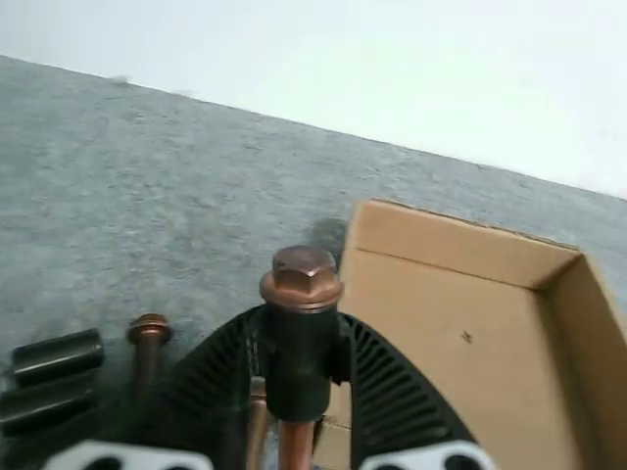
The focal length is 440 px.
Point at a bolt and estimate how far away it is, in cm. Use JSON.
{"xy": [304, 284], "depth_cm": 10.5}
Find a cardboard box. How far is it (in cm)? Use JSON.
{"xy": [502, 313], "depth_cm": 28.5}
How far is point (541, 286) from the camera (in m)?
0.31
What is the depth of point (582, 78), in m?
0.39
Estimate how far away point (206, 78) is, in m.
0.43
